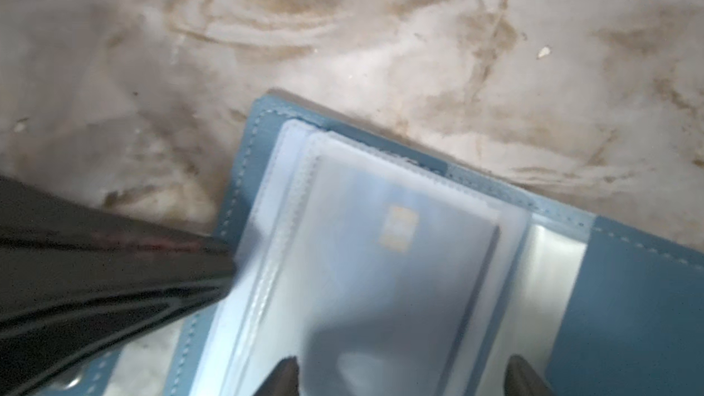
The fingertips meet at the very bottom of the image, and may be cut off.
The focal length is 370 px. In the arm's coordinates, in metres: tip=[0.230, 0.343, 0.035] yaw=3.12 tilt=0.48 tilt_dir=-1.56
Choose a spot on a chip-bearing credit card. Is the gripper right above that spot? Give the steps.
Chip-bearing credit card: pixel (396, 273)
Going straight down, the gripper lands at: (405, 359)
Offset right in the picture ≈ -0.003 m
Offset up in the picture ≈ 0.023 m
Picture right, in the arm's axes = (cos(yaw), sin(yaw)) = (cos(3.12), sin(3.12)) = (-1.000, 0.022)
Picture up, in the arm's axes = (-sin(yaw), cos(yaw)) = (-0.022, -1.000)
Move = offset right × picture right + offset up × picture up = -0.003 × (-1.000, 0.022) + 0.023 × (-0.022, -1.000) = (0.002, -0.023) m
New position = tip + move = (0.230, 0.343) + (0.002, -0.023) = (0.232, 0.320) m
Length of the move = √(0.002² + (-0.023)²) = 0.023 m
Lined up (within 0.02 m)? 0.023 ≥ 0.02, so no
